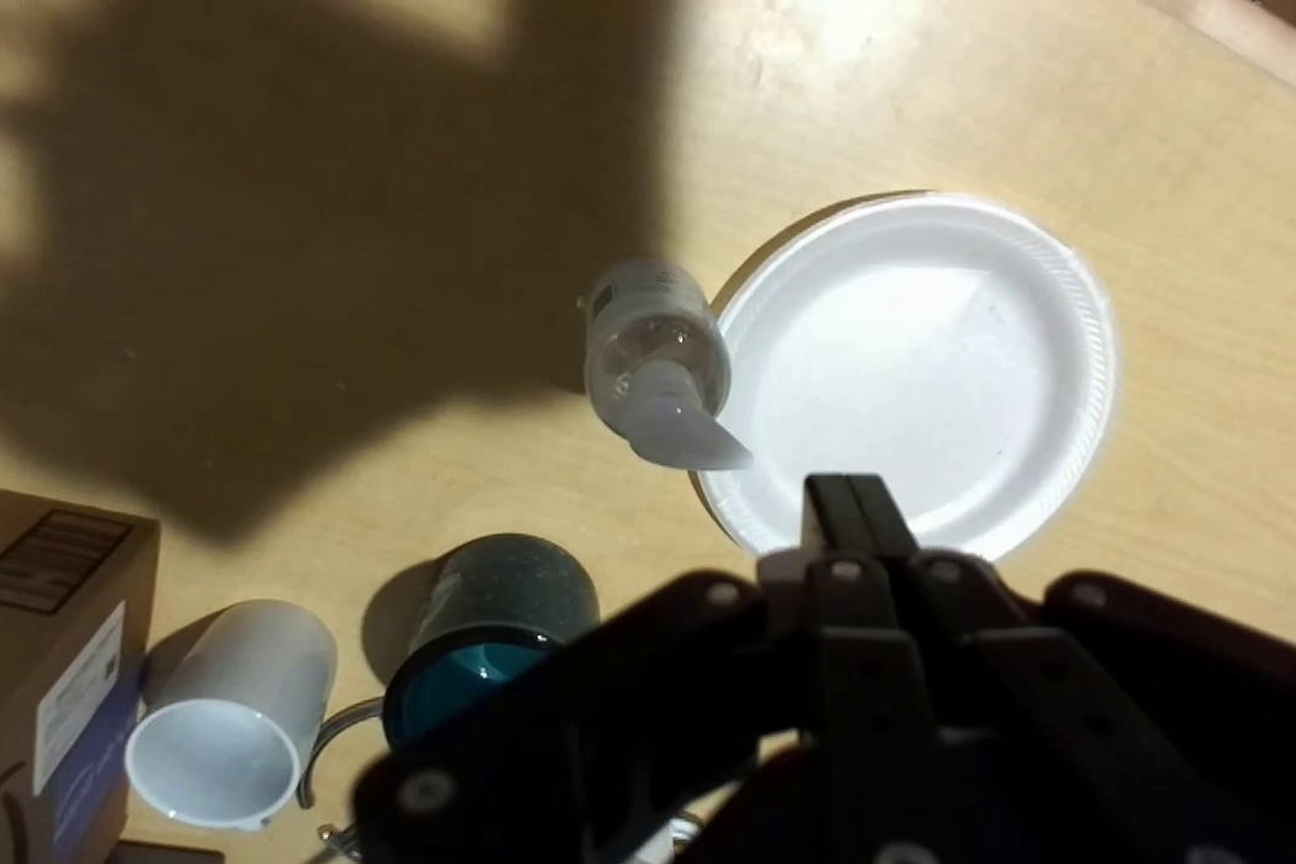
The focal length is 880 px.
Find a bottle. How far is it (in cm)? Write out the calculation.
Location: (656, 352)
Edge pixels: (587, 386), (727, 355)
Span in the image = sqrt((727 - 587)^2 + (386 - 355)^2) = 143 px
True span: about 5.6 cm
Depth = focal length * true span / span in the image = 880 * 5.6 / 143 = 34.5 cm
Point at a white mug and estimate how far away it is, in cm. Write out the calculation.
Location: (219, 746)
Edge pixels: (175, 672), (306, 759)
Span in the image = sqrt((306 - 175)^2 + (759 - 672)^2) = 157 px
True span: about 7.4 cm
Depth = focal length * true span / span in the image = 880 * 7.4 / 157 = 41.5 cm
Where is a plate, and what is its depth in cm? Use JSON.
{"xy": [918, 328], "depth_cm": 44.6}
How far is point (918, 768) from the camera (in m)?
0.08
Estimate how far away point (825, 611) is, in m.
0.12
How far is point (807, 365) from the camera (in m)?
0.45
